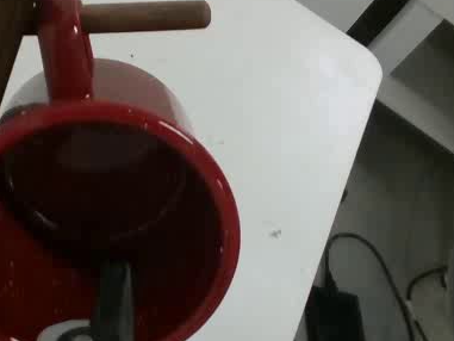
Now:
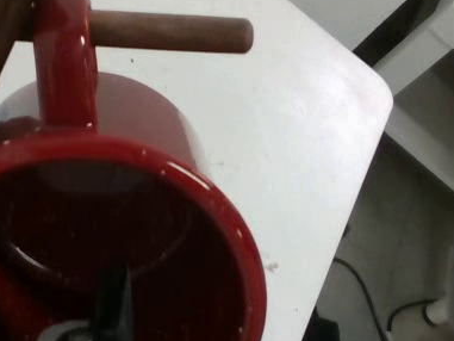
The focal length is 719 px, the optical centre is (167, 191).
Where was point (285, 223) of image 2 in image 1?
[286, 192]
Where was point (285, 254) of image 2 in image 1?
[286, 221]
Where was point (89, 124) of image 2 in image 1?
[87, 95]
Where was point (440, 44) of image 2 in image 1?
[431, 16]
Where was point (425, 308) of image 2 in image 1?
[443, 276]
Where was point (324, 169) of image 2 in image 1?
[320, 141]
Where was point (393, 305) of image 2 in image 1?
[411, 275]
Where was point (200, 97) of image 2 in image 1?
[198, 83]
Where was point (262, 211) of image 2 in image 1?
[264, 183]
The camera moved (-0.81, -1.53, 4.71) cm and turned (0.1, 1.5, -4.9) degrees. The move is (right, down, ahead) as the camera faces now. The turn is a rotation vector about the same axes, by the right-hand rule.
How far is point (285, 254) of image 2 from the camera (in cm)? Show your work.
Match in image 1: (286, 221)
Lens distortion: small
Corrected for the turn = (286, 221) rotated by (-0.1, -1.5, 4.9) degrees = (264, 231)
Disparity in y = 231 − 254 = -23 px
Pixels from centre = 231 − 191 = 40 px
Depth = (focal length × move down − pixels from centre × move ahead) / disparity = (719 × (-1.53) − 40 × 4.71) / (-23) = (-1100.07 − 188.4) / (-23) = -1288.47 / (-23) = 56.0 cm
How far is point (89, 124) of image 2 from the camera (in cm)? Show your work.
Match in image 1: (87, 95)
Lens distortion: small
Corrected for the turn = (87, 95) rotated by (-0.1, -1.5, 4.9) degrees = (76, 89)
Disparity in y = 89 − 124 = -35 px
Pixels from centre = 89 − 191 = -102 px
Depth = (focal length × move down − pixels from centre × move ahead) / disparity = (719 × (-1.53) − (-102) × 4.71) / (-35) = (-1100.07 − (-480.42)) / (-35) = -619.65 / (-35) = 17.7 cm
